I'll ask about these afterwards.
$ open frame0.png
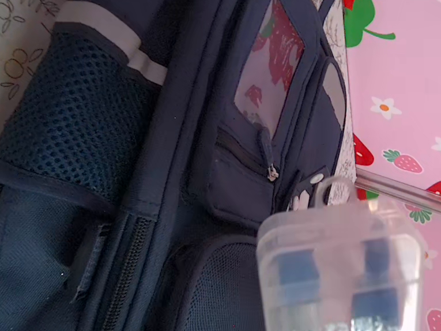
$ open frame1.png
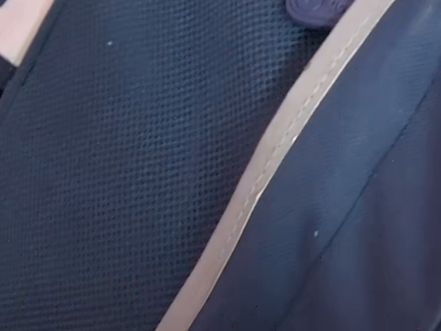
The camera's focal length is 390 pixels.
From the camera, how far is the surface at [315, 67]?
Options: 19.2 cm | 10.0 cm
10.0 cm
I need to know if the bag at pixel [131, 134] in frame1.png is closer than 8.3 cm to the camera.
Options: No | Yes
No
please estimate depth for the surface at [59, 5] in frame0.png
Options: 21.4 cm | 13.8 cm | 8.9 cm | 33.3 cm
21.4 cm
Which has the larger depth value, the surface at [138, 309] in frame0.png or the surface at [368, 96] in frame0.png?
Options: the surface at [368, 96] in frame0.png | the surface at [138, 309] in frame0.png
the surface at [368, 96] in frame0.png
